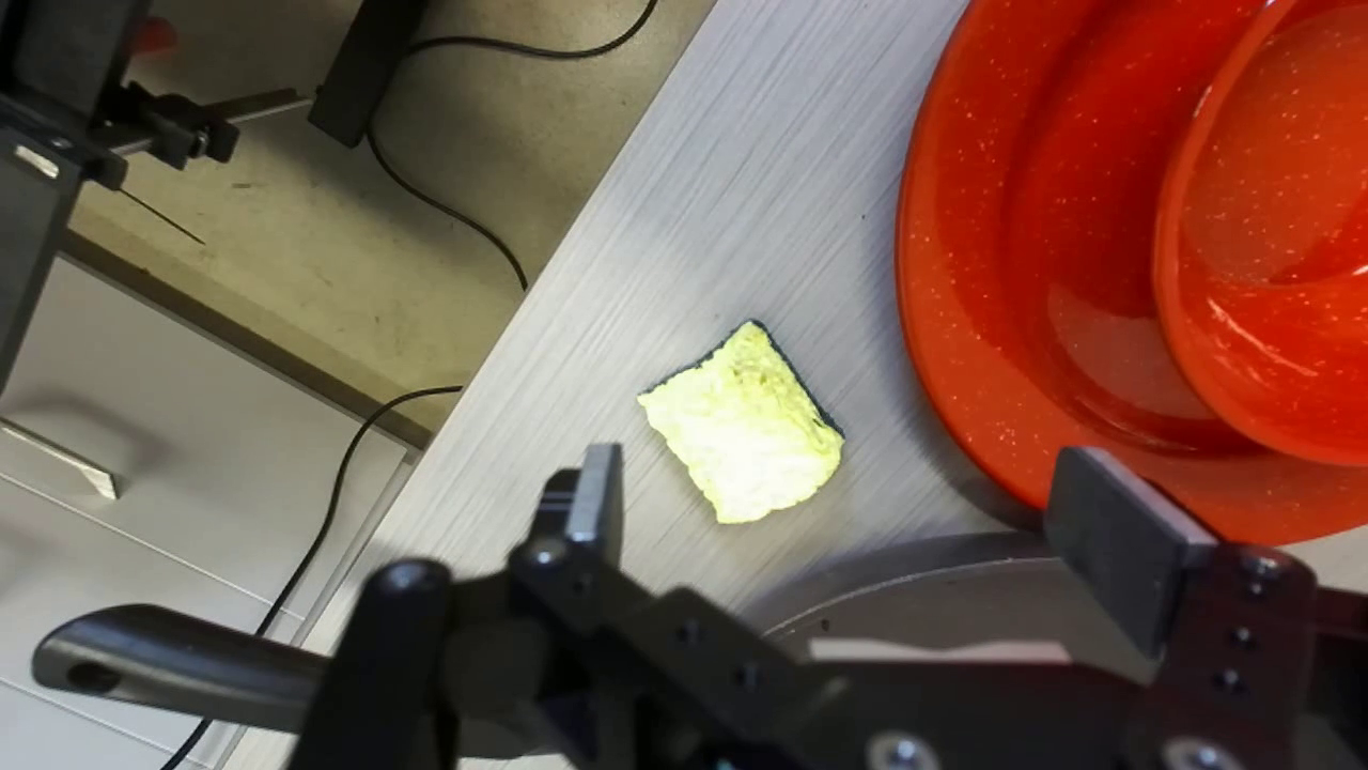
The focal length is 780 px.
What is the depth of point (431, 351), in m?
1.30
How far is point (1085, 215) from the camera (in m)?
0.26
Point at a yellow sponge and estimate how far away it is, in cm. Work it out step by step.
Location: (733, 413)
Edges: (699, 363), (797, 502)
Span in pixels = √((797 − 699)² + (502 − 363)²) = 170 px
Real span ≈ 6.3 cm
Distance = focal length × real span ÷ span in pixels = 780 × 6.3 ÷ 170 = 28.9 cm
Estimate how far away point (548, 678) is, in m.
0.12
